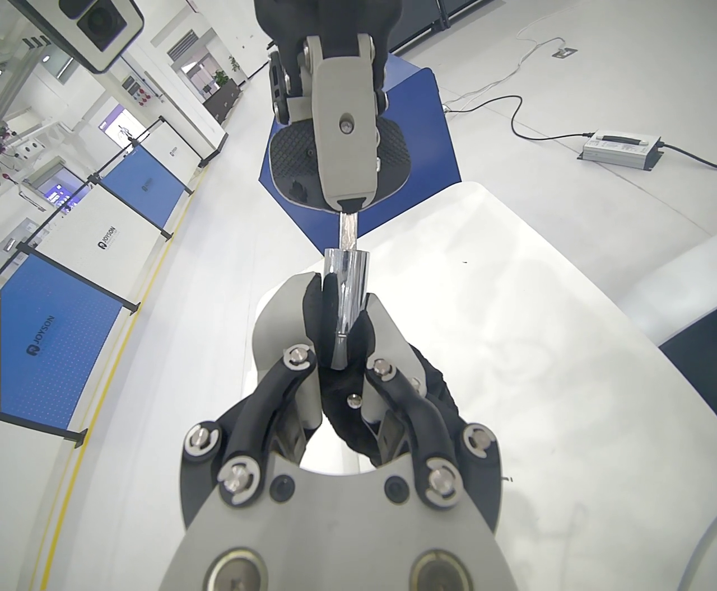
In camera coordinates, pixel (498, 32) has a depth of 230.3 centimeters.
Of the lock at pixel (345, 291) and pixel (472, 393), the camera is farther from pixel (472, 393).
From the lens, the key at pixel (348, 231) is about 11.8 centimeters away.
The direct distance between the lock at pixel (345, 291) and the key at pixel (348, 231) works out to 2.8 centimeters.
